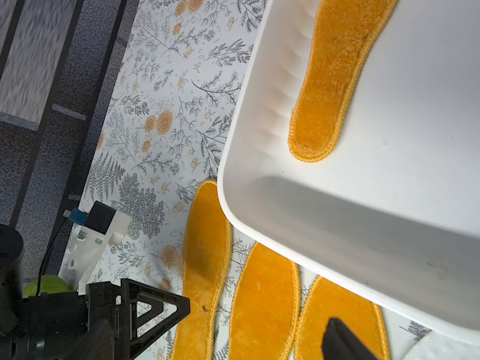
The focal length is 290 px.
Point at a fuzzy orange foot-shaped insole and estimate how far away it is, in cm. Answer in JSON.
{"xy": [357, 5], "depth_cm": 30.0}
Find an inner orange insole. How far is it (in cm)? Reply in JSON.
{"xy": [267, 295], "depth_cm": 30.2}
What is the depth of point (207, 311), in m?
0.34
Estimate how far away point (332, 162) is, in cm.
29.2
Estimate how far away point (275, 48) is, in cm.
30.7
